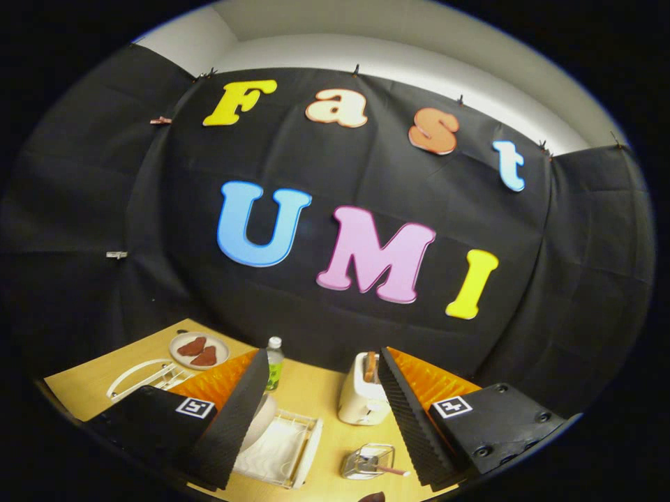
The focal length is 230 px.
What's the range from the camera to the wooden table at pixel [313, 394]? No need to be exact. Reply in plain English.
That's 531 millimetres.
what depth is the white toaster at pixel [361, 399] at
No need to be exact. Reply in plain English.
Around 398 millimetres.
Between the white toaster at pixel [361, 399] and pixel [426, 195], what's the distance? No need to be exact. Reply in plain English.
About 739 millimetres.
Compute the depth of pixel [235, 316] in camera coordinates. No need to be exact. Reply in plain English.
774 millimetres or so.
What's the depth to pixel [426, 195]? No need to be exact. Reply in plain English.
It's about 744 millimetres away.
